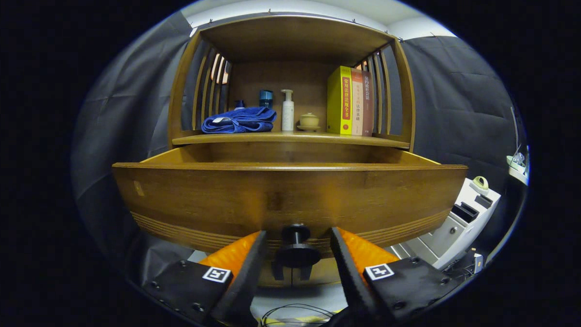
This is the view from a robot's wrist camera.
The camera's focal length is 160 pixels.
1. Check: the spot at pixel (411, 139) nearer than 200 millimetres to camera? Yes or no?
no
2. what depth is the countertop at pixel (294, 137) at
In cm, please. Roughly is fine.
roughly 30 centimetres
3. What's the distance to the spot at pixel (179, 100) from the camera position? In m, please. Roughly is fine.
roughly 0.28 metres
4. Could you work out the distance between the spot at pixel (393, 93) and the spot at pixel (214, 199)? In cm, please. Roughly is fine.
roughly 131 centimetres
